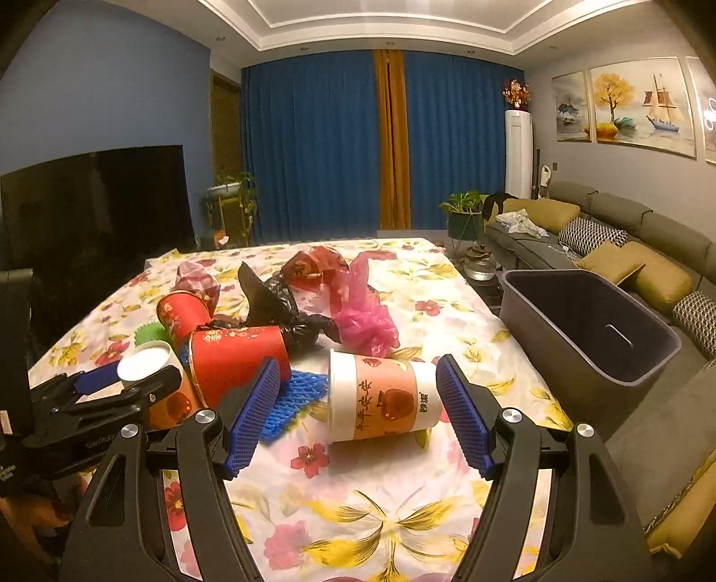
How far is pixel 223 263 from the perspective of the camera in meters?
0.61

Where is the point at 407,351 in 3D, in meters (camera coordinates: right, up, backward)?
(0.056, -0.064, -0.297)

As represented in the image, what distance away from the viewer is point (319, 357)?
0.965ft

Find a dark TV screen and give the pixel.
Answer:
(90,201)

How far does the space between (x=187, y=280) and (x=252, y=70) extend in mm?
3688

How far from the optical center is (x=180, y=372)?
0.577 ft

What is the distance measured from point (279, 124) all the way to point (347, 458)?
3.54 meters

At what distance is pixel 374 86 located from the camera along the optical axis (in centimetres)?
262.2

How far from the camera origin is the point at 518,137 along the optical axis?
2499 millimetres

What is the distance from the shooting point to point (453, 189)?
3111mm

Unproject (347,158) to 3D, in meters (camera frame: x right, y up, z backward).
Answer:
(-0.106, 1.598, -3.018)

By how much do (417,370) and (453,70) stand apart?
3785mm

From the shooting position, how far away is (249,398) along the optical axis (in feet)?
0.28

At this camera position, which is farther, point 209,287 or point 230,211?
point 230,211

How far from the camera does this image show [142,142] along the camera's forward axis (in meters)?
1.24

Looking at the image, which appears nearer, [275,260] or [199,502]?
[199,502]

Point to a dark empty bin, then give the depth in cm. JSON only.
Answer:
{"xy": [590, 331], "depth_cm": 34.2}

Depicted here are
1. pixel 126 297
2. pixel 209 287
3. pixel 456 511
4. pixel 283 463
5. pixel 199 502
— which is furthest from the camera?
pixel 126 297

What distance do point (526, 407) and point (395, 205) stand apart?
3.27 metres

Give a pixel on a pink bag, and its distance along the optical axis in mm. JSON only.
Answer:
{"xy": [362, 318], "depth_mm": 283}

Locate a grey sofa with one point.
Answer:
(613, 211)
